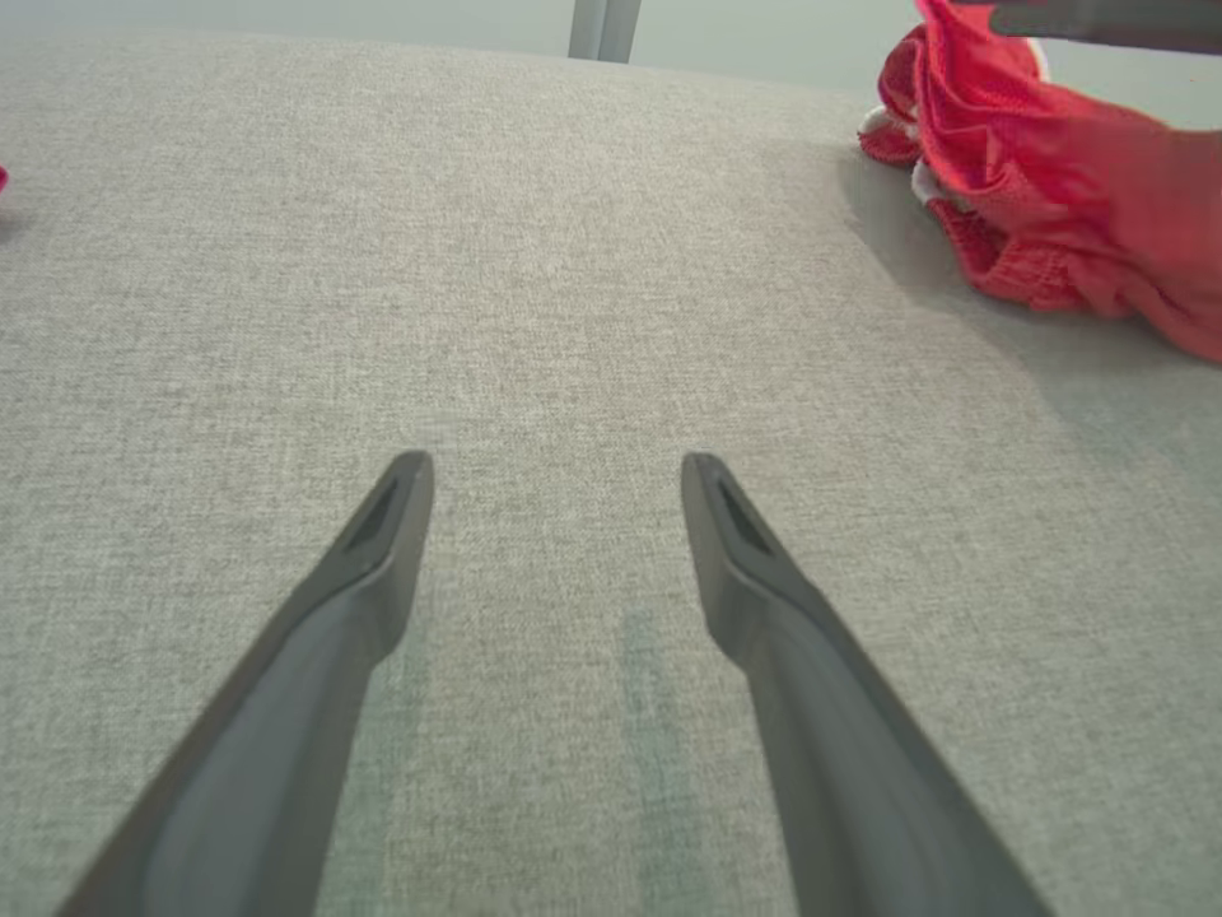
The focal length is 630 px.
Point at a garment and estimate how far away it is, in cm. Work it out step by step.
Position in the image: (1072, 191)
Edges: (1059, 309), (1161, 123)
Size in the image = sqrt((1161 - 1059)**2 + (309 - 123)**2) = 212 px
Physical size ~ 6.2 cm
Depth = focal length * physical size / size in the image = 630 * 6.2 / 212 = 18.4 cm
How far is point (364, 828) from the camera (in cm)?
10.3
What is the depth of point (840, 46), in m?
0.656
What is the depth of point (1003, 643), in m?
0.138
